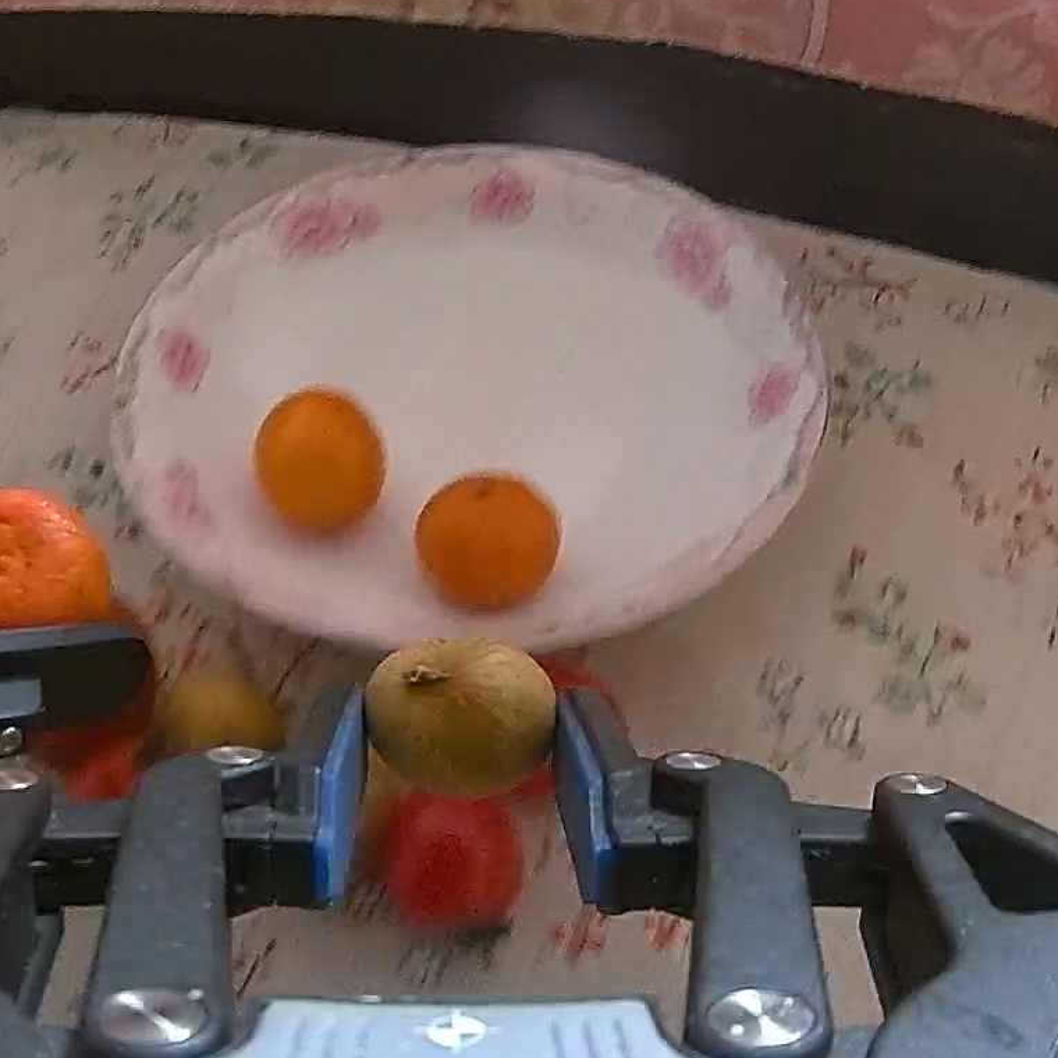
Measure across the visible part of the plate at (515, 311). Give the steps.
True span ≈ 17.8 cm
Edge pixels: (116, 396), (827, 402)
Apparent span = sqrt((827 - 116)^2 + (402 - 396)^2) = 711 px
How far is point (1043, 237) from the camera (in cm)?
30.7
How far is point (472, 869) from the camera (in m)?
0.18
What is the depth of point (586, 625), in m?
0.20
